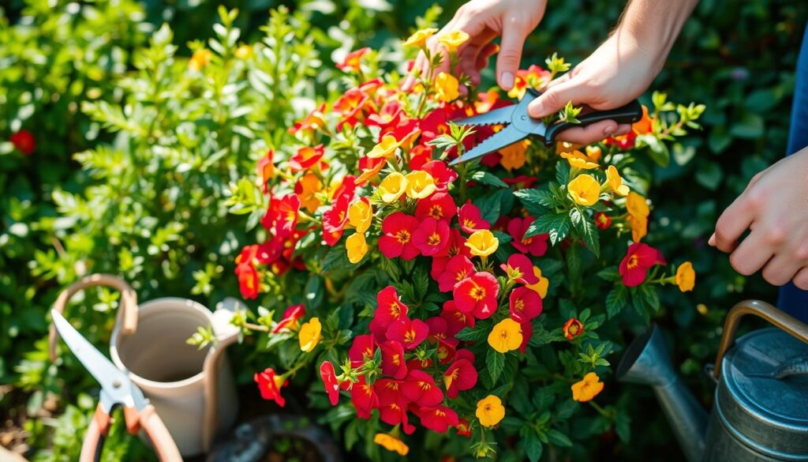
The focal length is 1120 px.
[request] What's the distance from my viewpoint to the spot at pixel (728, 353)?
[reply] It's 1101 mm away.
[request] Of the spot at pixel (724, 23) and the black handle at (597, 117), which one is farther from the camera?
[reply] The spot at pixel (724, 23), by depth.
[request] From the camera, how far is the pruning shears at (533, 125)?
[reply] Its depth is about 1090 mm.
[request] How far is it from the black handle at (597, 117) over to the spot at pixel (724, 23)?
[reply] Estimated: 603 mm.
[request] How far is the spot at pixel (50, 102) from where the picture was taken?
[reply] Roughly 1623 mm from the viewpoint.
